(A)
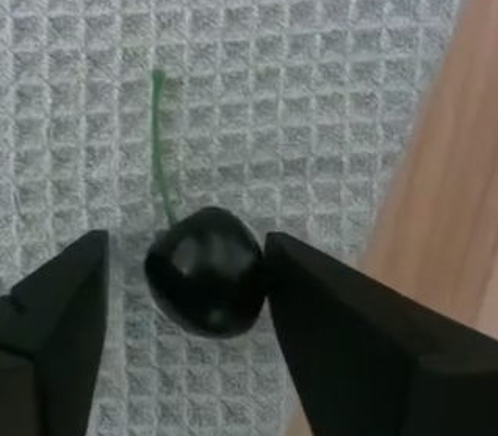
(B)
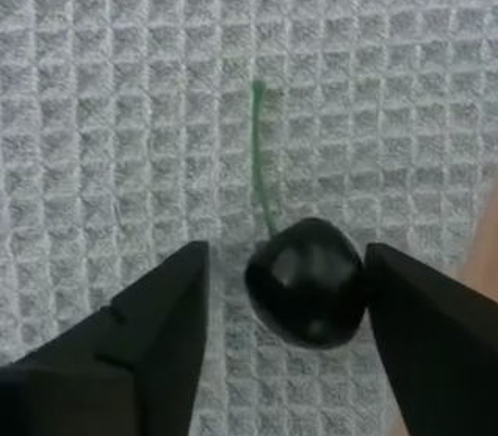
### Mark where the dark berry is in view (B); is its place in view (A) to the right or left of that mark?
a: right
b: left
b

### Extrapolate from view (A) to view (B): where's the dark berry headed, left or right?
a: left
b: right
b

